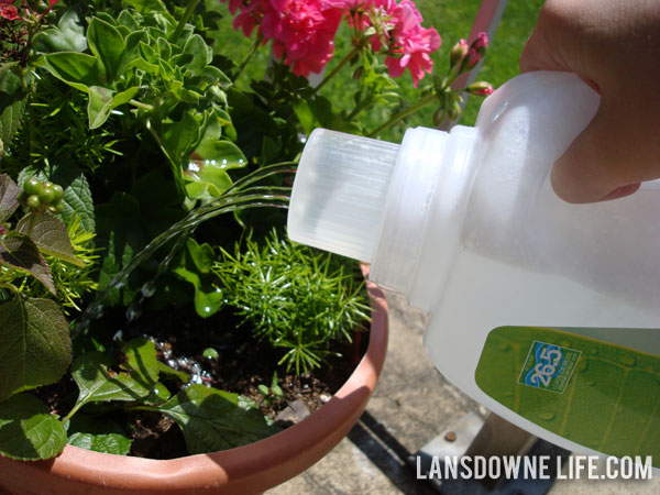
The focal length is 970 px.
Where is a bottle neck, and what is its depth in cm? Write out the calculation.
Position in the image: (425, 213)
Edges: (405, 295), (444, 132)
Size in pixels = √((444 - 405)² + (295 - 132)²) = 168 px
Physical size ≈ 6.9 cm
Distance from the camera = focal length × physical size / size in pixels = 970 × 6.9 / 168 = 39.8 cm
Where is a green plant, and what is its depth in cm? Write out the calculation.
Position in the image: (294, 298)
Edges: (221, 257), (352, 331)
Size in pixels = √((352 - 221)² + (331 - 257)²) = 150 px
Physical size ≈ 8.3 cm
Distance from the camera = focal length × physical size / size in pixels = 970 × 8.3 / 150 = 53.7 cm
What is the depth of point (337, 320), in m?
0.53
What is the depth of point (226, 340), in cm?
55.9
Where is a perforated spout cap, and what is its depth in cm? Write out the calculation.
Position in the image: (341, 193)
Edges: (329, 250), (353, 135)
Size in pixels = √((353 - 329)² + (250 - 135)²) = 117 px
Physical size ≈ 5.0 cm
Distance from the camera = focal length × physical size / size in pixels = 970 × 5.0 / 117 = 41.5 cm
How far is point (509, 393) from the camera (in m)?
0.42
